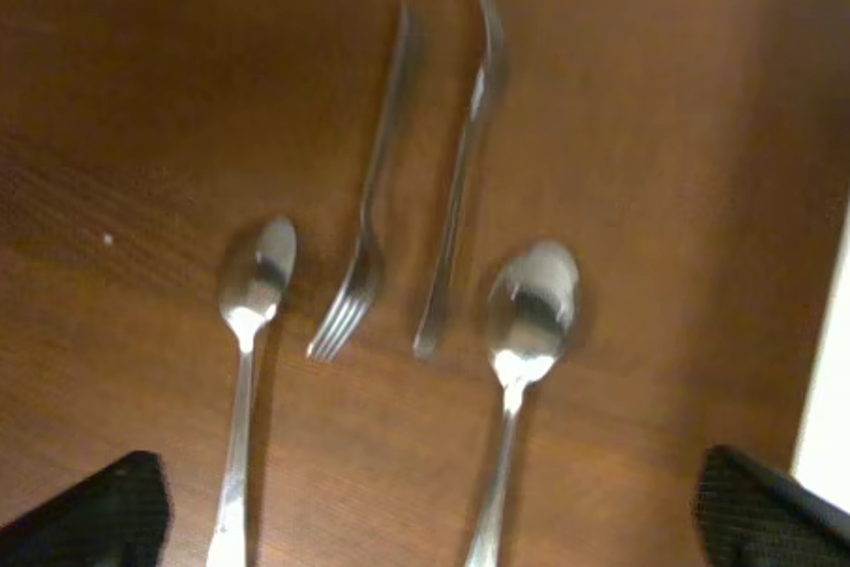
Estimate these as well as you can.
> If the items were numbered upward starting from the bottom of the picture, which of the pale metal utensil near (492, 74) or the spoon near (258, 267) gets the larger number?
The pale metal utensil.
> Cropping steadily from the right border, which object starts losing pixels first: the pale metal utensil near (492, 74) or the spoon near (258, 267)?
The pale metal utensil.
